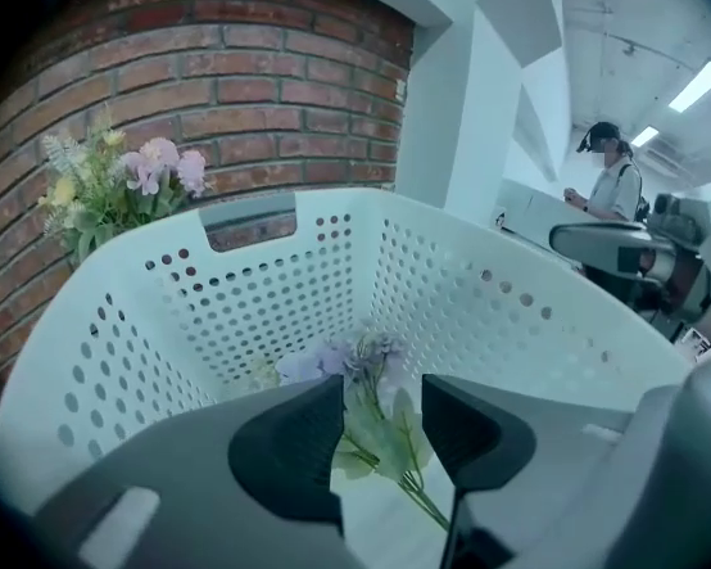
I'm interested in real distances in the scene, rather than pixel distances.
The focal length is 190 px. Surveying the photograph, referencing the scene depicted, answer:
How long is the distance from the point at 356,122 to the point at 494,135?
43.3cm

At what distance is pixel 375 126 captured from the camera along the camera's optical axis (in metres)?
0.43

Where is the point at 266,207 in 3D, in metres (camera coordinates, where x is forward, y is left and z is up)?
(0.152, 0.076, 0.064)

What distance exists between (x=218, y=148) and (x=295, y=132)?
0.513ft

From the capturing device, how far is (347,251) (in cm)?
21.4

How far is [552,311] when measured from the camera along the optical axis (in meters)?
0.08

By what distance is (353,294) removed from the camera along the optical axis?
0.822 ft

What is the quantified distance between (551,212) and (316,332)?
1.07 m

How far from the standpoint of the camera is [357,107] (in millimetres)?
373

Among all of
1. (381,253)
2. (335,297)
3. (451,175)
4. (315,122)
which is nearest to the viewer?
(381,253)

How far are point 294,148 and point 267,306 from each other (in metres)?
0.36

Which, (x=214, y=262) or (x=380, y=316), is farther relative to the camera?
(x=380, y=316)

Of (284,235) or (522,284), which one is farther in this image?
(284,235)

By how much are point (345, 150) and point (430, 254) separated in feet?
1.37

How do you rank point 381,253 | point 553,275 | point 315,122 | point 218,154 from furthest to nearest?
point 315,122, point 218,154, point 381,253, point 553,275

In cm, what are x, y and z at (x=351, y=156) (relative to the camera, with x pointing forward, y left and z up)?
(44.0, 1.8, 32.5)

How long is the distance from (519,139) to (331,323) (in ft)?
5.57

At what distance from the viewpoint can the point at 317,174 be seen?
422 mm

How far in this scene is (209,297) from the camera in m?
0.15

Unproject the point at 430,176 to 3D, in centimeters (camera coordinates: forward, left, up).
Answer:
(46.1, -19.8, 29.6)

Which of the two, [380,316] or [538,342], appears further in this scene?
[380,316]

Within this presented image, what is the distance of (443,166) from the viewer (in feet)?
1.38

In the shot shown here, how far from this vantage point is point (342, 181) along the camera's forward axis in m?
0.47
